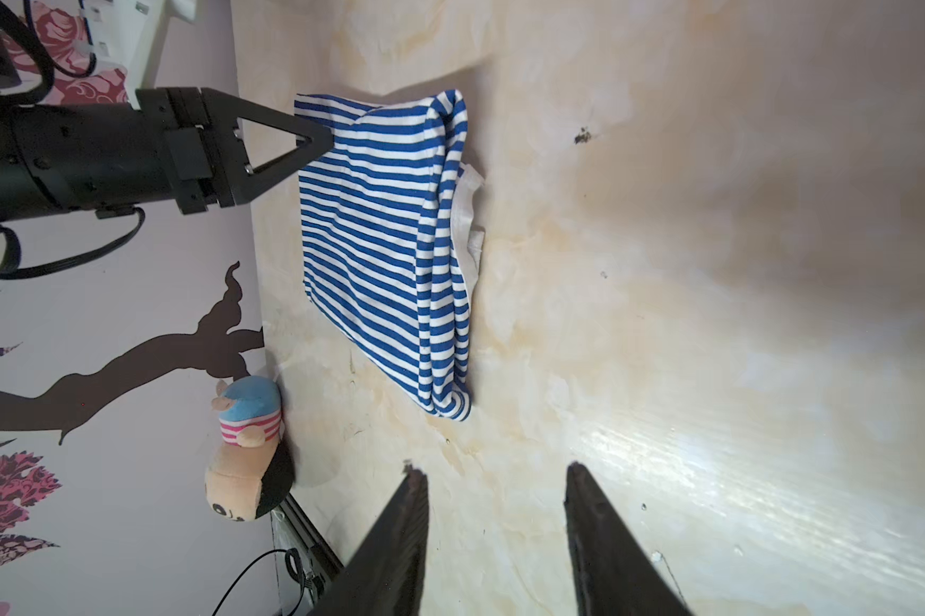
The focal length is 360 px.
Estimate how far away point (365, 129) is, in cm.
25.2
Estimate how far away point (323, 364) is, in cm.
40.0
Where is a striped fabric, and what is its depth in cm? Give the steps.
Location: (383, 276)
Opposite edges: (380, 106), (390, 376)
Apparent span = √((390 - 380)² + (376 - 106)²) = 270 px
Physical span ≈ 18.3 cm
Depth = focal length × physical span / apparent span = 360 × 18.3 / 270 = 24.4 cm
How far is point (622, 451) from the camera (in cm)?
16.6
